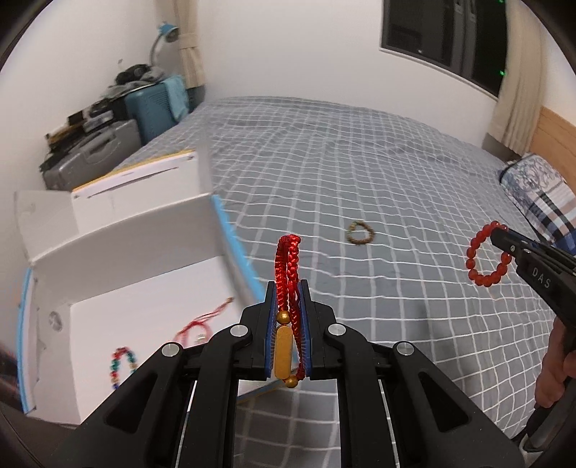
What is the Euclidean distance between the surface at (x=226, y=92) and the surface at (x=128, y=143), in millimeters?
about 649 millimeters

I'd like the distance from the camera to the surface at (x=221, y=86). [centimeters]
about 102.8 centimeters

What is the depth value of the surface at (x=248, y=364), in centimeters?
about 6.2 centimeters

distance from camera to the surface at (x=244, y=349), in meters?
about 0.069 meters

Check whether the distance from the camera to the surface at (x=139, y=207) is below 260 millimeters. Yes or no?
no

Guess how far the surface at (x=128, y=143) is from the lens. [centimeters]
about 70.3 centimeters

